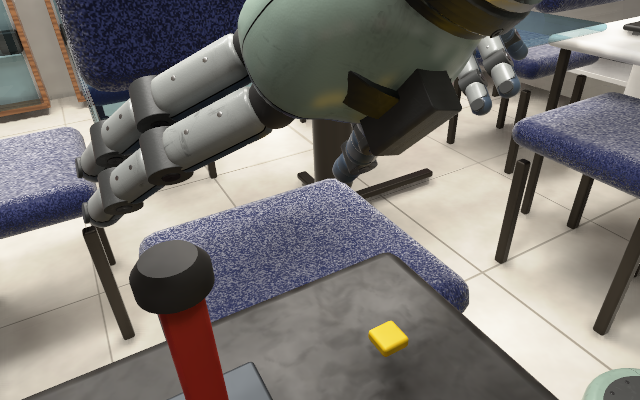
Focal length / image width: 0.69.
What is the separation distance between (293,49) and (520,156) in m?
2.425

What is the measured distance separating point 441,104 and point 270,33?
0.181 feet

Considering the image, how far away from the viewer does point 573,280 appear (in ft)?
5.037

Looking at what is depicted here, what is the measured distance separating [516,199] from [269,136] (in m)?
1.542

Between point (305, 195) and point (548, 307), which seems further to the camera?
point (548, 307)

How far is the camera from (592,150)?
117.4cm

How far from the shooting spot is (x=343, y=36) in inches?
5.05

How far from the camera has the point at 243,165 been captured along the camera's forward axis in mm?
2333

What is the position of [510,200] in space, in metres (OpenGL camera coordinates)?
(0.630, -0.002, -1.485)

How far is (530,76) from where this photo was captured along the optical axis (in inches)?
73.94

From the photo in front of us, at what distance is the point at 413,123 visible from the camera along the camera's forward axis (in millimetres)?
140

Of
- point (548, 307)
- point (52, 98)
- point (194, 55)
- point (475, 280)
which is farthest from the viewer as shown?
point (52, 98)

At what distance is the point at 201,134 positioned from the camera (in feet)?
0.529

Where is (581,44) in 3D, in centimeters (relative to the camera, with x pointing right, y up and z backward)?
(83.2, 49.5, -142.8)

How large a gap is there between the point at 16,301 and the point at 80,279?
0.203 metres

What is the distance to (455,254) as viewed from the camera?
5.487ft

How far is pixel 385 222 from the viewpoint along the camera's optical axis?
0.917m

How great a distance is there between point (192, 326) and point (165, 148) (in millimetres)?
130

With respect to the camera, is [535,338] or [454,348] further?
[535,338]

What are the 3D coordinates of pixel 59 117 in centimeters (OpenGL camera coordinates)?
(-174.6, 55.3, -300.8)

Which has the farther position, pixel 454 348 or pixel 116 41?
pixel 116 41

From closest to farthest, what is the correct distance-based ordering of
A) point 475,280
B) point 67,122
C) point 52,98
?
point 475,280, point 67,122, point 52,98

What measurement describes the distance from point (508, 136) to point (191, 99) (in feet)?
8.592
